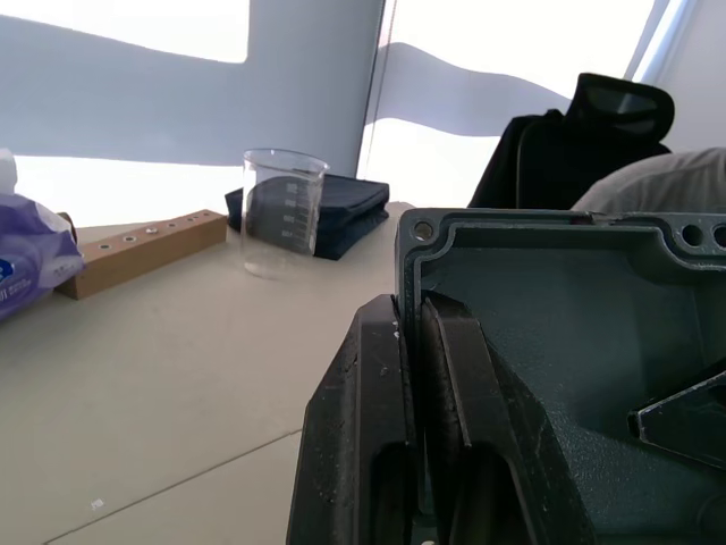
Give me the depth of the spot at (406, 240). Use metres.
Estimated at 0.095 metres.
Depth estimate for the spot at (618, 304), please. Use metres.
Somewhere near 0.110 metres.
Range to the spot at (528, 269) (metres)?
Approximately 0.110 metres.
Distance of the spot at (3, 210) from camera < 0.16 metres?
no
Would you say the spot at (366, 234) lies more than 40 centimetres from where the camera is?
yes
